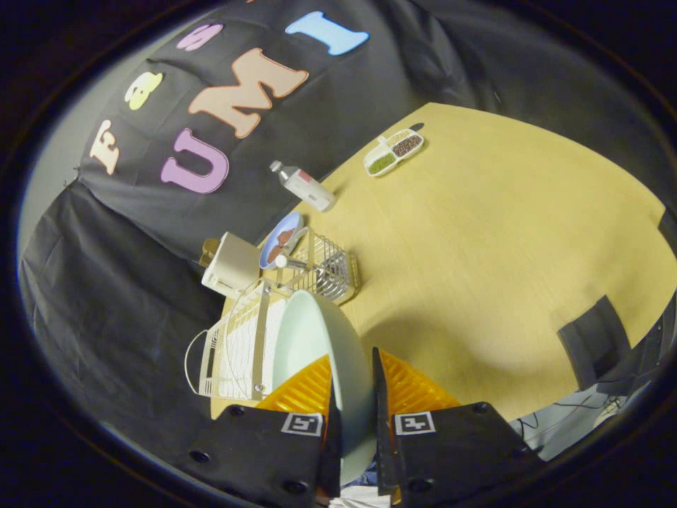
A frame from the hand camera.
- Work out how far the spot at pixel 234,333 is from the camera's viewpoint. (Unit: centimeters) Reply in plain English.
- The spot at pixel 234,333 lies at roughly 62.2 centimeters from the camera.
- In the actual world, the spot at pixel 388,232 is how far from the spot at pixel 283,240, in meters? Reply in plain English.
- The direct distance between the spot at pixel 388,232 and the spot at pixel 283,240 works out to 0.367 meters.
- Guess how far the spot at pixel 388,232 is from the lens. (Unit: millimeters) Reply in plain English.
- The spot at pixel 388,232 is at a depth of 359 millimeters.
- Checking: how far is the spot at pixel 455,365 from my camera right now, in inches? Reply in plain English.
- Looking through the camera, the spot at pixel 455,365 is about 7.0 inches away.
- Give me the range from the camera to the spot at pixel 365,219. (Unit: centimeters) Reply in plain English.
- Along the camera's viewing axis, the spot at pixel 365,219 is 42.8 centimeters out.
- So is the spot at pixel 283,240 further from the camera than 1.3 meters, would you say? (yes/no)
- no
